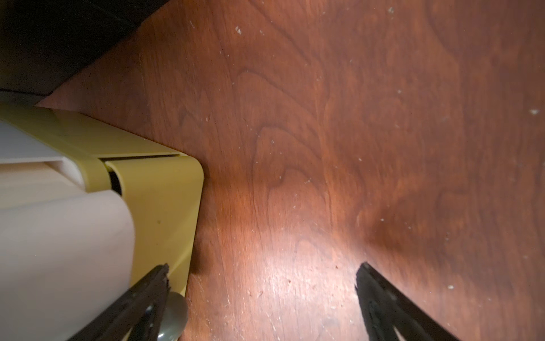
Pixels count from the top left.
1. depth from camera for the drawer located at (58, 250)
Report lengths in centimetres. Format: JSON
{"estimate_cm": 6.5}
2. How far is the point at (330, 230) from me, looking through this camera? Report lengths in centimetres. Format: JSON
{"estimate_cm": 11.9}
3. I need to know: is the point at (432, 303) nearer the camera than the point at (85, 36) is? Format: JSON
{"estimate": true}
